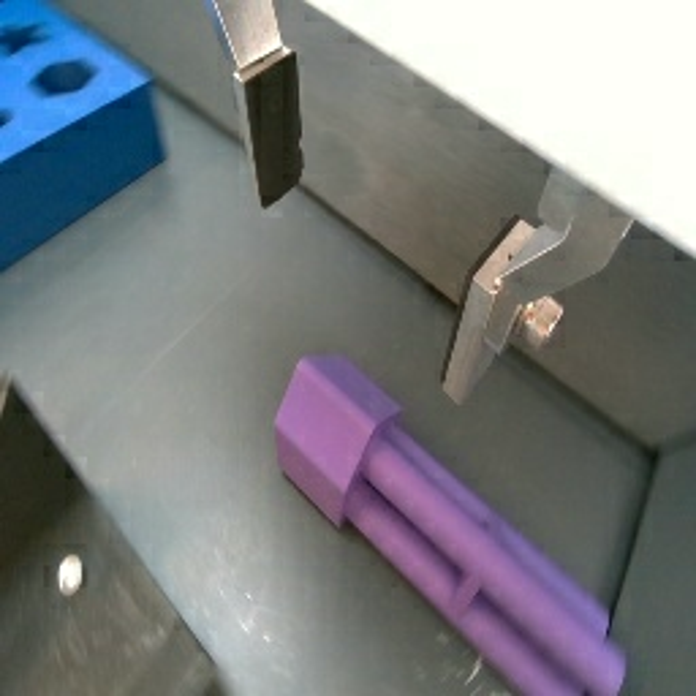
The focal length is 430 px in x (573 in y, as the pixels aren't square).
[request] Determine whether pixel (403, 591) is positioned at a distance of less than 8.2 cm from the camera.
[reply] Nope.
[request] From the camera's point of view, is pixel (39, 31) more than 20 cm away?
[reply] Yep.
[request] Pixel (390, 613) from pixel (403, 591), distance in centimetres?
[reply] 1.0
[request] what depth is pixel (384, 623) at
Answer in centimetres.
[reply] 19.1
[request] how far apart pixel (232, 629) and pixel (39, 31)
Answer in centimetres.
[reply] 37.9
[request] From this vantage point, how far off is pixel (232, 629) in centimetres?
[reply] 18.7
